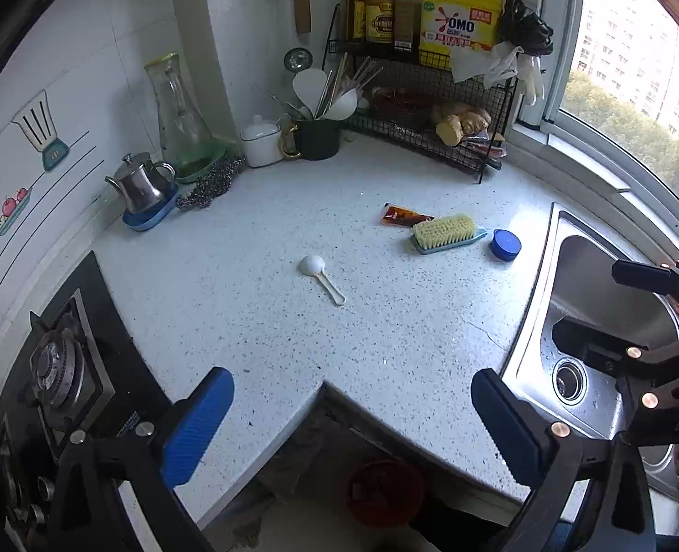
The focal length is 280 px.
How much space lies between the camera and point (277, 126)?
0.448m

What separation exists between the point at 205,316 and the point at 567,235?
0.578 meters

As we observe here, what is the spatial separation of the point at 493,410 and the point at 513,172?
0.549 metres

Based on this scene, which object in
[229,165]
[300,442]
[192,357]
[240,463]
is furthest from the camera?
[300,442]

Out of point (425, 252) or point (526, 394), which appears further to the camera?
point (425, 252)

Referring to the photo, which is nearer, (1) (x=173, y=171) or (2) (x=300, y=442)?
(1) (x=173, y=171)

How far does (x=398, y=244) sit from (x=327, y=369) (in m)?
0.184

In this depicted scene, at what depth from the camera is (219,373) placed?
98 millimetres

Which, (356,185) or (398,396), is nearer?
(398,396)

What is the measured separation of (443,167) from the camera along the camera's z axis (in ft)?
1.517

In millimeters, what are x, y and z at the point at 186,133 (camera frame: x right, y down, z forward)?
(-286, -268, 416)

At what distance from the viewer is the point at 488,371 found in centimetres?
9.2

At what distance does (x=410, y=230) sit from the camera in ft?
1.212

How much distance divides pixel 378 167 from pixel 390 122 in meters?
0.105

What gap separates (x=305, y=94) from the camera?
446mm

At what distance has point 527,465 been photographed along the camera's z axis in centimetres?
5.4

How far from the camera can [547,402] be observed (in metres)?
0.219

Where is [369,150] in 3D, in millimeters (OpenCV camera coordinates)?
(57, -243, 500)

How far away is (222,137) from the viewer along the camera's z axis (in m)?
0.508

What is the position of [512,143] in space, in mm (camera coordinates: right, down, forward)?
(358, -282, 456)

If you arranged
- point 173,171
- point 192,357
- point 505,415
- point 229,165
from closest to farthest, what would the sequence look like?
point 505,415 → point 192,357 → point 173,171 → point 229,165

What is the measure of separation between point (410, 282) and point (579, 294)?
17.43 inches

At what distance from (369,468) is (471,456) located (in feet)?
2.198
